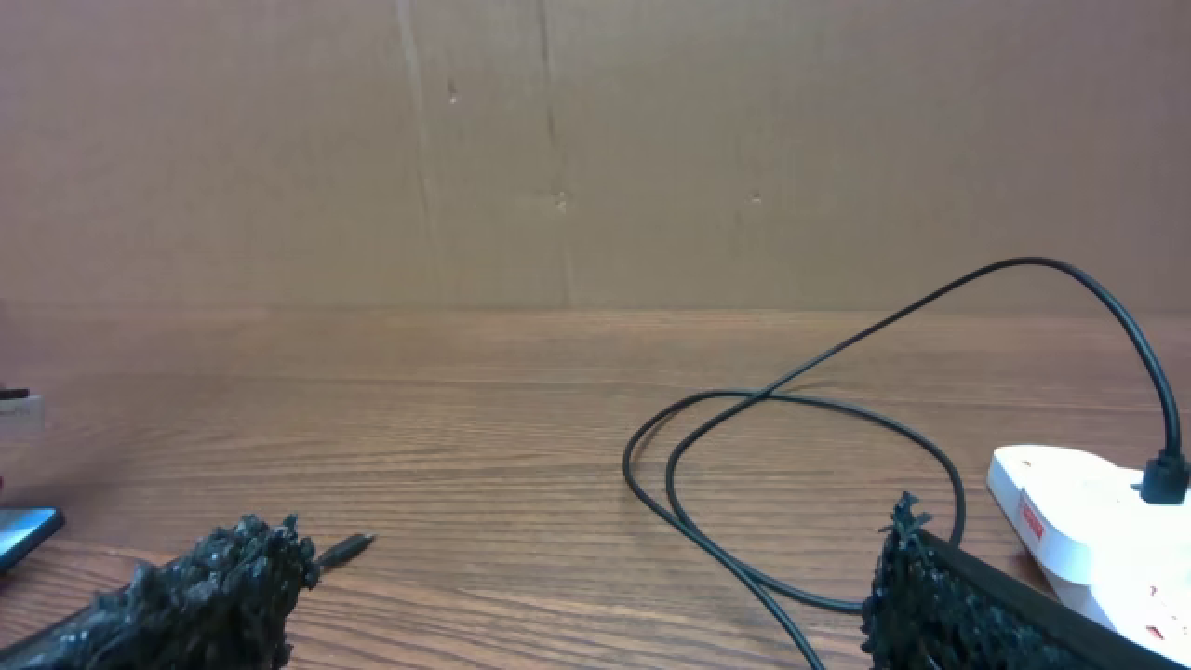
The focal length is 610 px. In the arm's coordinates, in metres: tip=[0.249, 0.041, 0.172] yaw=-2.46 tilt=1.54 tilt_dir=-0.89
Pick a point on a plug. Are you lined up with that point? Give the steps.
Plug: pixel (1156, 482)
Spot straight below the gripper: below the picture
Error right in the picture ≈ 0.235 m
Error up in the picture ≈ 0.134 m
Picture right, in the arm's axes = (cos(yaw), sin(yaw)) = (cos(-2.46), sin(-2.46)) = (-0.777, -0.630)
Picture up, in the arm's axes = (-sin(yaw), cos(yaw)) = (0.630, -0.777)
Move = error right × picture right + error up × picture up = 0.235 × (-0.777, -0.630) + 0.134 × (0.630, -0.777) = (-0.098, -0.252) m
Target = tip + move = (0.249, 0.041) + (-0.098, -0.252) = (0.151, -0.211) m
Distance to move = √((-0.098)² + (-0.252)²) = 0.270 m
Lined up (within 0.02 m)? 0.270 ≥ 0.02, so no
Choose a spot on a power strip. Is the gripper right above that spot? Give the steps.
Power strip: pixel (1106, 540)
Spot straight below the gripper: below the picture
Error right in the picture ≈ 0.209 m
Error up in the picture ≈ 0.121 m
Picture right, in the arm's axes = (cos(yaw), sin(yaw)) = (cos(-2.46), sin(-2.46)) = (-0.777, -0.630)
Picture up, in the arm's axes = (-sin(yaw), cos(yaw)) = (0.630, -0.777)
Move = error right × picture right + error up × picture up = 0.209 × (-0.777, -0.630) + 0.121 × (0.630, -0.777) = (-0.086, -0.226) m
Target = tip + move = (0.249, 0.041) + (-0.086, -0.226) = (0.163, -0.185) m
Distance to move = √((-0.086)² + (-0.226)²) = 0.242 m
Lined up (within 0.02 m)? 0.242 ≥ 0.02, so no
